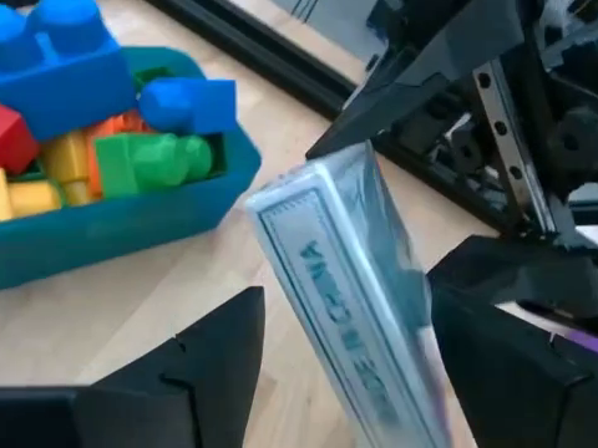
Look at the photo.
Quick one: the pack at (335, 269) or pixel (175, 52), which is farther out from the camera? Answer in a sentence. As for pixel (175, 52) and the pack at (335, 269), the farther away is pixel (175, 52).
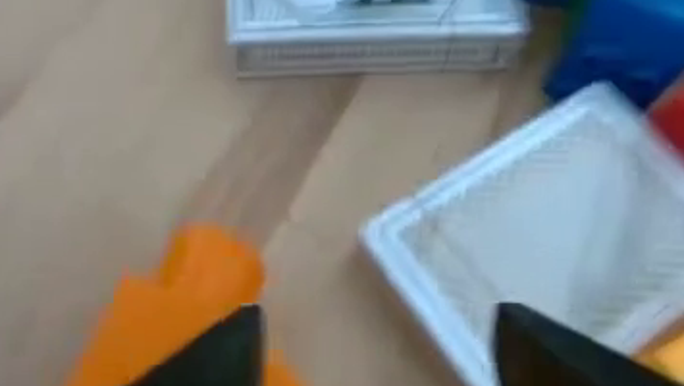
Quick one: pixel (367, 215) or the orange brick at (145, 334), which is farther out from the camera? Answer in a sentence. As for the orange brick at (145, 334) and pixel (367, 215), the farther away is pixel (367, 215).
